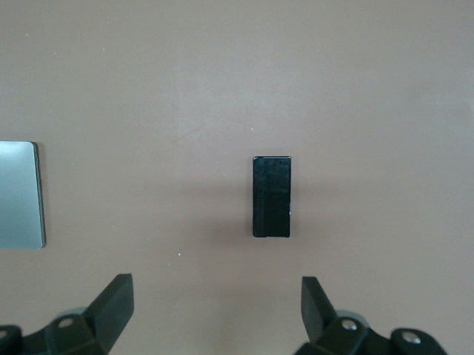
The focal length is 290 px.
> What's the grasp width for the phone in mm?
71mm
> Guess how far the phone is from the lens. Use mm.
I'd estimate 543mm.
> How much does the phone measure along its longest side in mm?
Roughly 155mm.
